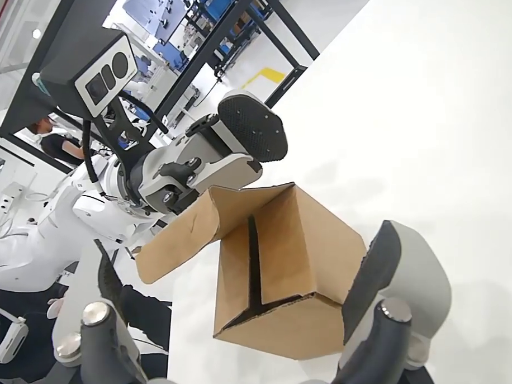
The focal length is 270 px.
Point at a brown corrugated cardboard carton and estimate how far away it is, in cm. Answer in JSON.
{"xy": [290, 260], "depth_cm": 15.4}
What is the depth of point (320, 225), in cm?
17.8
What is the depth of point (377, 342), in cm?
6.8
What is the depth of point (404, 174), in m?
0.226
